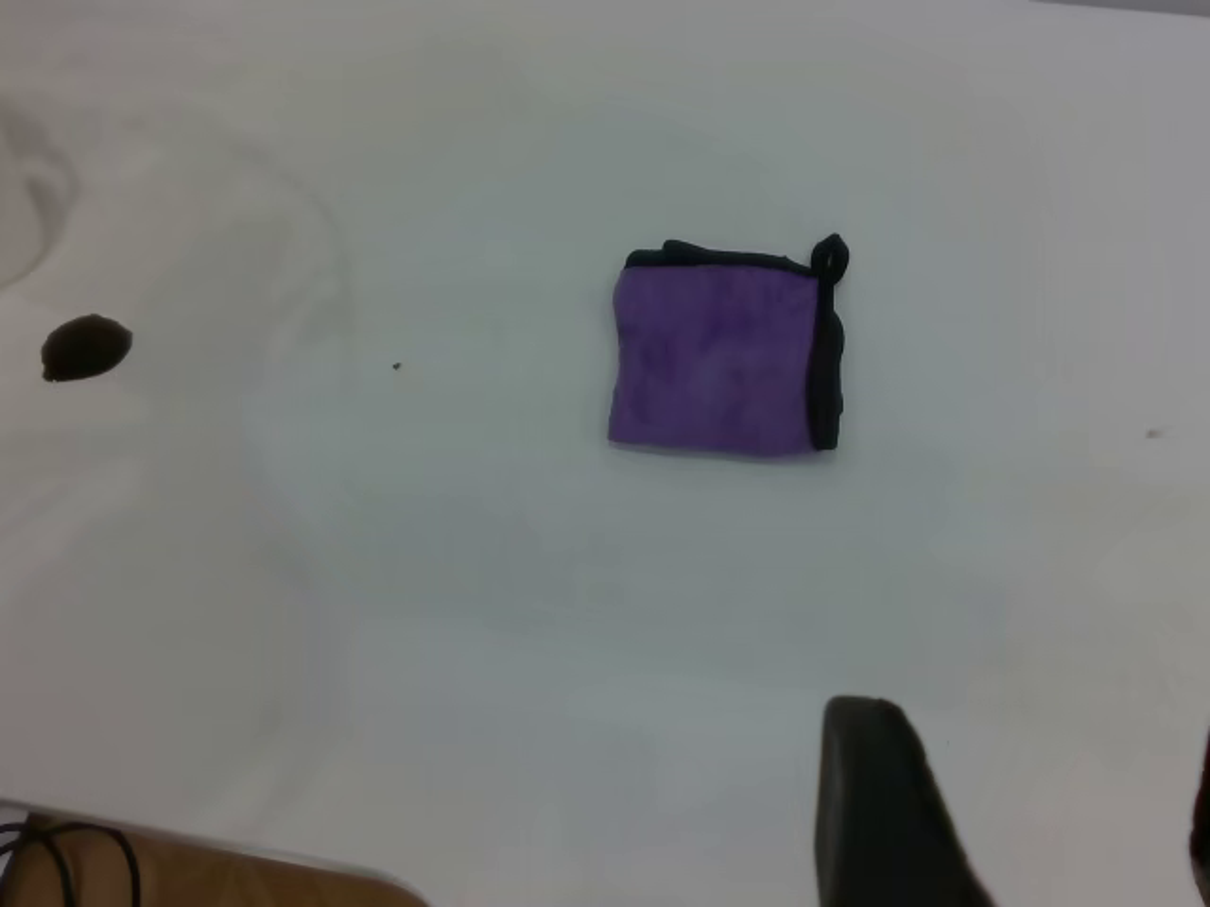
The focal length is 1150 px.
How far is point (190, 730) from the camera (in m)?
0.491
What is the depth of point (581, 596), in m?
0.515
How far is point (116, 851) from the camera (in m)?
0.471
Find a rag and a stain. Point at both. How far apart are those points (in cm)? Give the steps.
Rag: pixel (725, 356), depth ≈ 56.6 cm
Stain: pixel (87, 344), depth ≈ 60.4 cm
Difference across the image ≈ 32.8 cm
Depth difference = 60.4 - 56.6 = 3.8 cm
Straight-line distance = √(difference across the image² + depth difference²) = √(32.8² + 3.8²) = 33.0 cm
